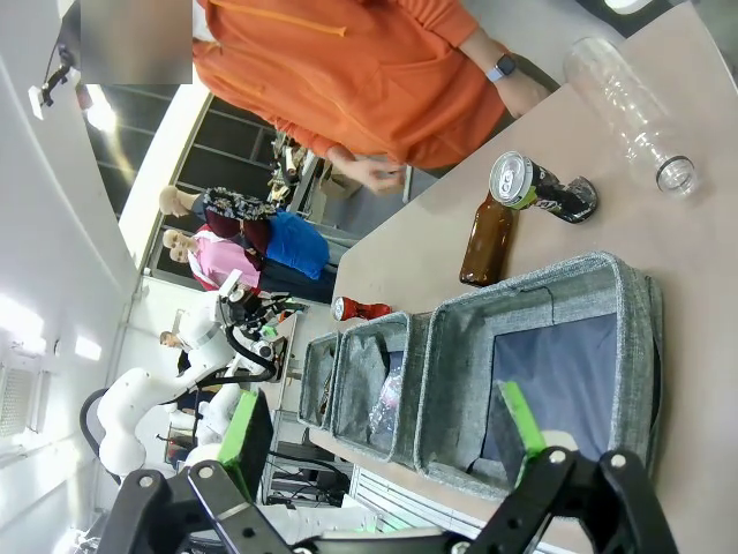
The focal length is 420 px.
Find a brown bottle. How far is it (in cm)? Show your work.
Pixel: (490, 236)
Edge pixels: (469, 236), (508, 246)
Size in pixels = √((508 − 469)² + (246 − 236)²) = 40 px
Physical size ≈ 5.8 cm
Depth = focal length × physical size ÷ size in pixels = 420 × 5.8 ÷ 40 = 60.9 cm
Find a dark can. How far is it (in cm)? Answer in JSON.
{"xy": [521, 185], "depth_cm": 38.9}
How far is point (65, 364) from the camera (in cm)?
307.0
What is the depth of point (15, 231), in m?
1.914
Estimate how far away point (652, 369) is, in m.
0.281
